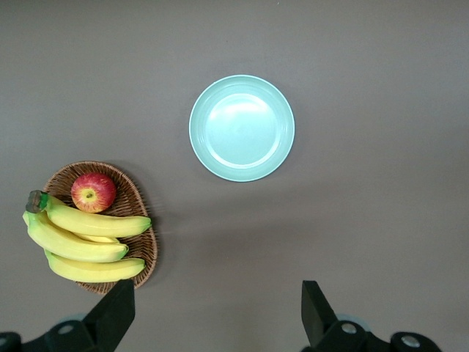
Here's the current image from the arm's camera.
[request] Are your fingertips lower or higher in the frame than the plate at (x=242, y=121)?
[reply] Lower
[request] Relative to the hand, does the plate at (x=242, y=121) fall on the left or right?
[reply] Right
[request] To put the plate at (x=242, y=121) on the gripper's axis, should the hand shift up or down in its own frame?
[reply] Up
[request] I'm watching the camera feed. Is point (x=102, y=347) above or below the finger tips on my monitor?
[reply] Below
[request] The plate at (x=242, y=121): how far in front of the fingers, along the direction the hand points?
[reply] ~396 mm
